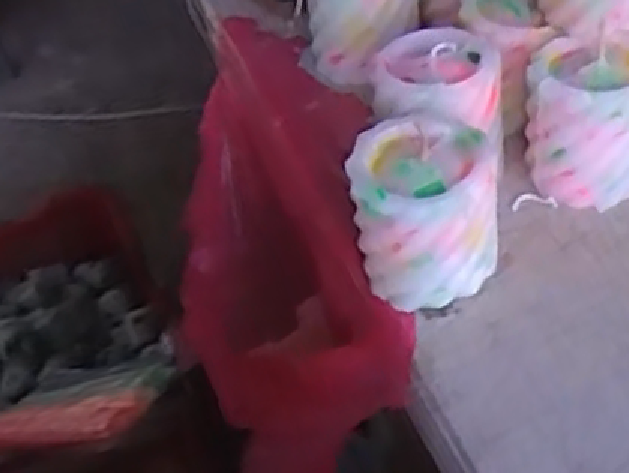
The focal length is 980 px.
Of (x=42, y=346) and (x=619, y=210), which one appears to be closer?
(x=619, y=210)

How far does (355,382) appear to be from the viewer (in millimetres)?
517

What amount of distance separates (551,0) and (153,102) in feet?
4.91

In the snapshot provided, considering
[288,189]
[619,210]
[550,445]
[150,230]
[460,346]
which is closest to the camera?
[550,445]

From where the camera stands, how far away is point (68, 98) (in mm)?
2041

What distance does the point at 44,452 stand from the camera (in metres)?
1.02

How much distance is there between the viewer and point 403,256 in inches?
17.93

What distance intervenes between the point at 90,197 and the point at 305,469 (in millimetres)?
838

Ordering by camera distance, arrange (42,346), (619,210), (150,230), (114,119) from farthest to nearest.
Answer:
(114,119) → (150,230) → (42,346) → (619,210)

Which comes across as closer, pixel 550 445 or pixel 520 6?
pixel 550 445

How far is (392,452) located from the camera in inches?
40.40

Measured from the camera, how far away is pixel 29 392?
1126 millimetres

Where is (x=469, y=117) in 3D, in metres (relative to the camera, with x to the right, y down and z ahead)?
(0.077, -0.059, 0.484)

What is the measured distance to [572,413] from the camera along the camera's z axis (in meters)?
0.42

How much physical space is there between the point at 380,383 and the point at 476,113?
5.66 inches

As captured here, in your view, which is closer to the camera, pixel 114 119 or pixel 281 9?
pixel 281 9

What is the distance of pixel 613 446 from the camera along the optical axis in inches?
16.14

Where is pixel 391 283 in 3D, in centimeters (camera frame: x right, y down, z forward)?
(3.7, 2.2, 47.4)

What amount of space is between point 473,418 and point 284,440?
15.4 centimetres

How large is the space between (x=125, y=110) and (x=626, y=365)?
161.7 centimetres

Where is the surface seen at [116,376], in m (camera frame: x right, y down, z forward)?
(-0.202, 0.143, 1.041)

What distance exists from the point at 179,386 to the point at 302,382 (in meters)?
0.50

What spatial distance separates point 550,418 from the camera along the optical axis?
427 mm
